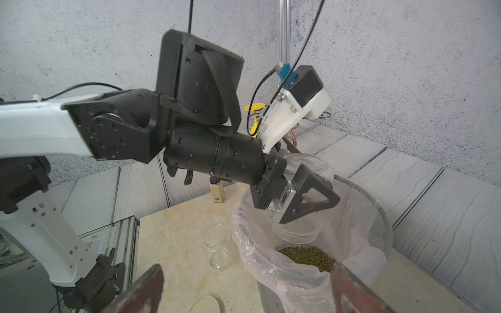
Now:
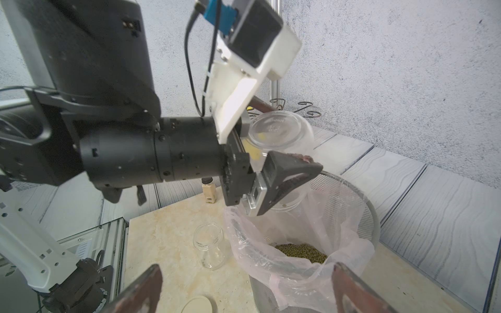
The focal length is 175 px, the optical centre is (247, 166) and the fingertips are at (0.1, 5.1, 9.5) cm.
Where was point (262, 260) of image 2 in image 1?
[270, 267]
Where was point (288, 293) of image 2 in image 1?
[296, 301]
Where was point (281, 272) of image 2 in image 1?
[288, 280]
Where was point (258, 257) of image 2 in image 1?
[265, 264]
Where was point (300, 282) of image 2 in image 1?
[308, 291]
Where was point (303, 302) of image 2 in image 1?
[311, 311]
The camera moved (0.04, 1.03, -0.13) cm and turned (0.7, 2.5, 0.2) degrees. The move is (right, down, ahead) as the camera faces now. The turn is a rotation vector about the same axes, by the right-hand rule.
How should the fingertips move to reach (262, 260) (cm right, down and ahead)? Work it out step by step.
Same point in image 1: (270, 267)
Lens distortion: small
Without the rotation = (270, 267) rotated by (-0.7, -2.5, -0.2) degrees = (263, 269)
Disparity in y = 269 - 260 = 9 px, too small to triangulate
Depth by eye ≈ 22.3 cm
Right of the camera ≈ 1.9 cm
Down from the camera ≈ 11.1 cm
Offset = (right, down, depth) - fingertips = (1.9, 11.1, 22.3) - (0.1, 5.1, 9.5) = (1.8, 6.0, 12.8) cm
Is that point where the fingertips would close? no
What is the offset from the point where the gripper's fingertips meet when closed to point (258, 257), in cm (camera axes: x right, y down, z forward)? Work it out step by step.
Same point in image 1: (265, 264)
Lens distortion: small
Without the rotation = (265, 264) rotated by (-0.7, -2.5, -0.2) degrees = (258, 266)
Disparity in y = 266 - 257 = 9 px, too small to triangulate
Depth by eye ≈ 22.6 cm
Right of the camera ≈ 1.3 cm
Down from the camera ≈ 10.9 cm
Offset = (right, down, depth) - fingertips = (1.3, 10.9, 22.6) - (0.1, 5.1, 9.5) = (1.2, 5.8, 13.1) cm
Is that point where the fingertips would close? no
